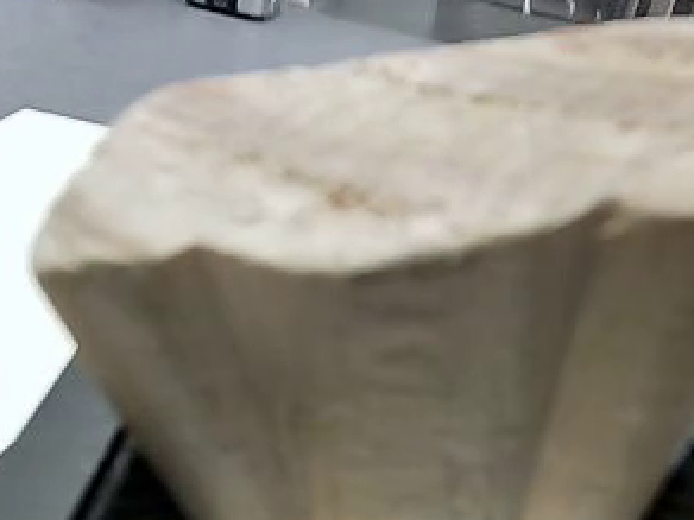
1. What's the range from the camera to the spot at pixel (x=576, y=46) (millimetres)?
54
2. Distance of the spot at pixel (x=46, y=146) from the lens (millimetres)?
795
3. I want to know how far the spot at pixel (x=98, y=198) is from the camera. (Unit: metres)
0.053
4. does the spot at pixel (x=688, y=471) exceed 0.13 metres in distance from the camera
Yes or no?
no
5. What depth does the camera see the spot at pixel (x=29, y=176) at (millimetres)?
732
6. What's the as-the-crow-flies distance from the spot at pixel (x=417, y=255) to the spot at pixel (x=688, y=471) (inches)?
1.4
